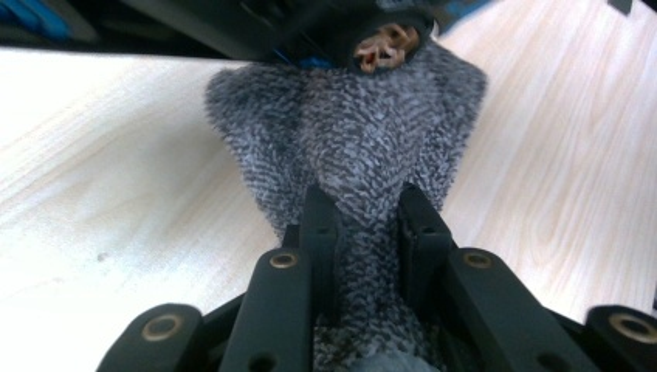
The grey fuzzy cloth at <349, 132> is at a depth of 9 centimeters.
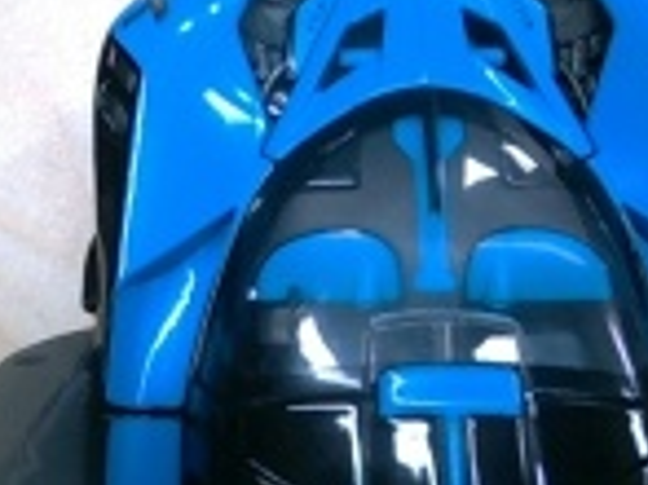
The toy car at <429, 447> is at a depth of 7 centimeters.
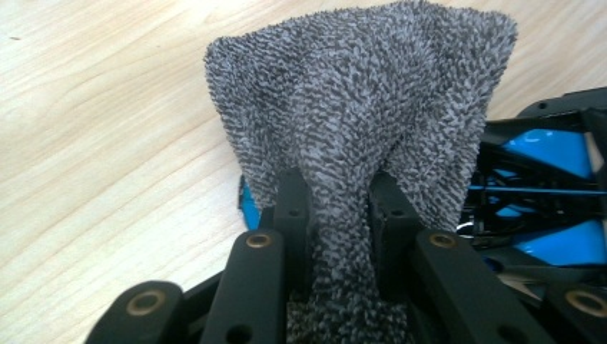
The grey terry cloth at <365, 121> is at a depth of 9 centimeters.
